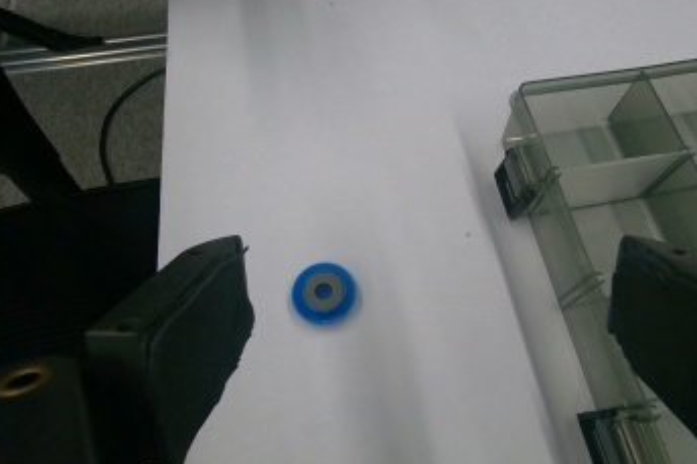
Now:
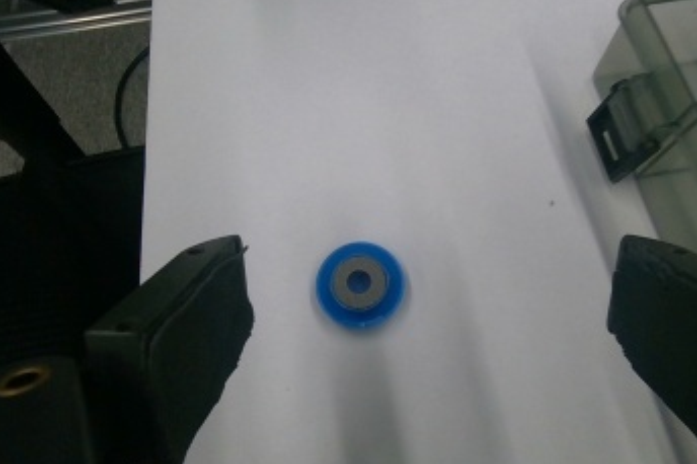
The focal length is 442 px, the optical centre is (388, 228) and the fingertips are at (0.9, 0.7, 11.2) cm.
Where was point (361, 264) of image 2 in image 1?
[325, 278]
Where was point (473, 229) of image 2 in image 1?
[409, 254]
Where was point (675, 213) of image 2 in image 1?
[557, 244]
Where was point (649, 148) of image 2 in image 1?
[528, 196]
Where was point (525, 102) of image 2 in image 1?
[451, 158]
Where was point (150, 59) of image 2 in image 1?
[161, 102]
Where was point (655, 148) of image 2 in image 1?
[533, 196]
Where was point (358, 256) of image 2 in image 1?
[324, 272]
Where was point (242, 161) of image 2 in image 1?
[237, 196]
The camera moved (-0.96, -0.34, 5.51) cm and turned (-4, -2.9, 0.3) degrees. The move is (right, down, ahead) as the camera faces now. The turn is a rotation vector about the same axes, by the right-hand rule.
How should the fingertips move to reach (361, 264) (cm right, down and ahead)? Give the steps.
Match in image 1: (325, 278)
Lens distortion: small
Without the rotation = (325, 278) rotated by (4, 2.9, -0.3) degrees = (348, 247)
Parallax in y = 247 - 264 = -17 px
Pixels from centre = 247 - 228 = 19 px
Depth = (focal length * move down - pixels from centre * move ahead) / parallax = (442 * (-0.34) - 19 * 5.51) / (-17) = (-150.28 - 104.69) / (-17) = -254.97 / (-17) = 15.0 cm
Right of the camera = (x - centre x) * depth / focal length = (361 - 388) * 15.0 / 442 = -0.9 cm
Down from the camera = (y - centre y) * depth / focal length = (264 - 228) * 15.0 / 442 = 1.2 cm
Offset = (right, down, depth) - fingertips = (-0.9, 1.2, 15.0) - (0.9, 0.7, 11.2) = (-1.8, 0.5, 3.8) cm
Between the fingers? no
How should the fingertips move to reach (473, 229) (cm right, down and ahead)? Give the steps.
Match in image 1: (409, 254)
Lens distortion: small
Without the rotation = (409, 254) rotated by (4, 2.9, -0.3) degrees = (432, 223)
Parallax in x = 432 - 473 = -41 px
Pixels from centre = 432 - 388 = 44 px
Depth = (focal length * move right - pixels from centre * move ahead) / parallax = (442 * (-0.96) - 44 * 5.51) / (-41) = (-424.32 - 242.44) / (-41) = -666.76 / (-41) = 16.3 cm
Right of the camera = (x - centre x) * depth / focal length = (473 - 388) * 16.3 / 442 = 3.1 cm
Down from the camera = (y - centre y) * depth / focal length = (229 - 228) * 16.3 / 442 = 0.0 cm
Offset = (right, down, depth) - fingertips = (3.1, 0.0, 16.3) - (0.9, 0.7, 11.2) = (2.2, -0.7, 5.1) cm
Between the fingers? no
